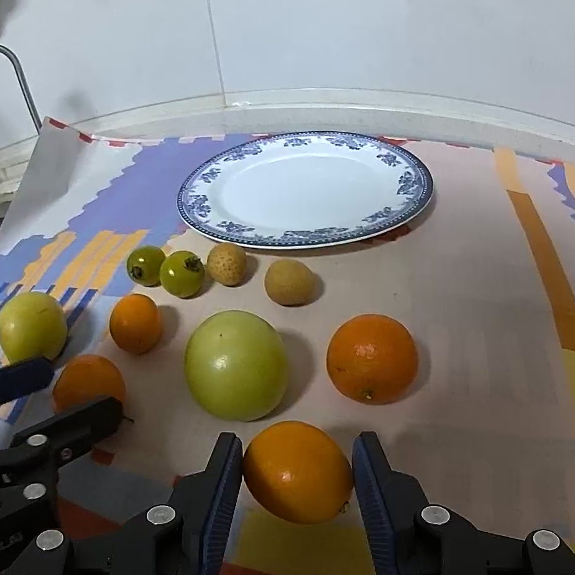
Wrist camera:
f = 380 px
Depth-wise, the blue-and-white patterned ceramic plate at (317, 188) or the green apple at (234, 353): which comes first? Pretty sure it's the green apple.
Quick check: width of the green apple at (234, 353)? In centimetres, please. Just about 4 centimetres.
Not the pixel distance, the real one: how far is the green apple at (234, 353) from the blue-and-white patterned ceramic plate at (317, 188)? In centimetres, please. 21 centimetres or so.
